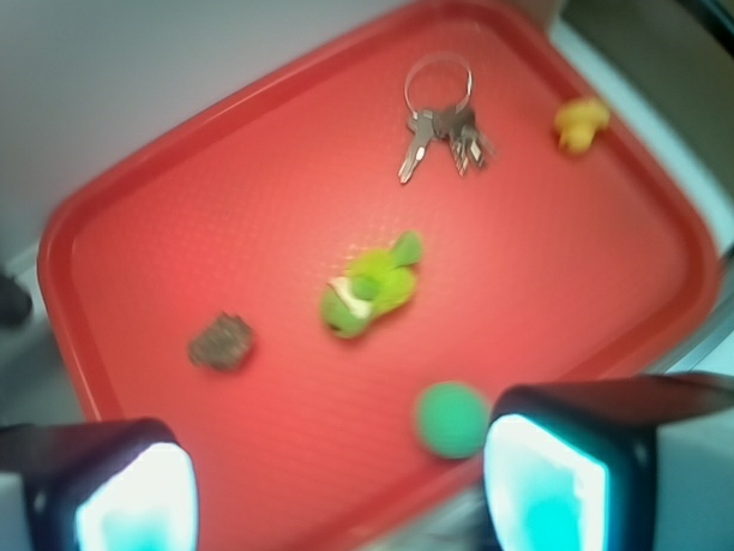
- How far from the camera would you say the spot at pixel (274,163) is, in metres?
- 0.279 m
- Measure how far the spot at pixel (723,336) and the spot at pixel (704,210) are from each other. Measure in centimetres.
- 8.8 cm
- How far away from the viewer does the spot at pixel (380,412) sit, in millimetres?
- 236 mm
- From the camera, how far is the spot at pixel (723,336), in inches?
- 9.5 in
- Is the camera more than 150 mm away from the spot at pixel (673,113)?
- Yes
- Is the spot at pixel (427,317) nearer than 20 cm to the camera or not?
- No
